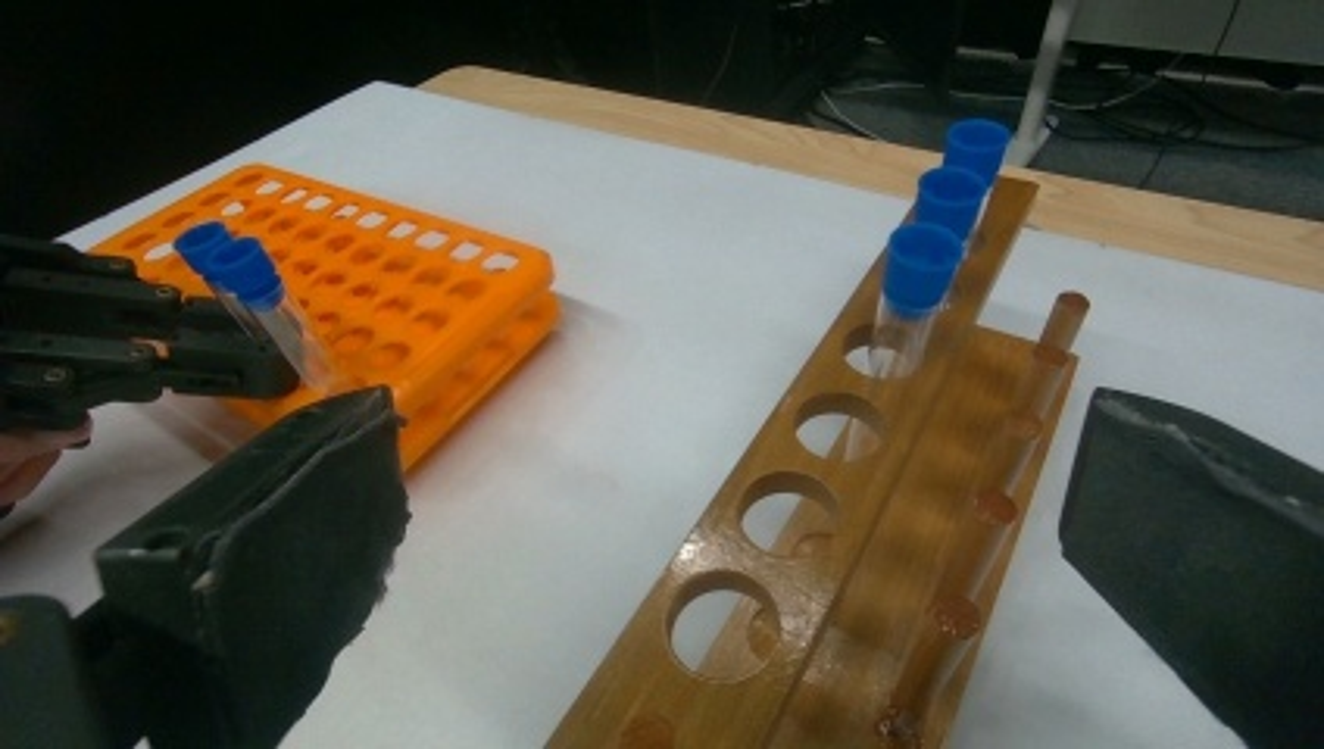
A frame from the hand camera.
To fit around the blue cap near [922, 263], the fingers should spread 15 mm.
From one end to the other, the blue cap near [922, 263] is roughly 21 mm.
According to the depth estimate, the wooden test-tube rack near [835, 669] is 197 mm from the camera.
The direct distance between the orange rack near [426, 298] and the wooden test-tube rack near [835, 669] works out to 215 mm.
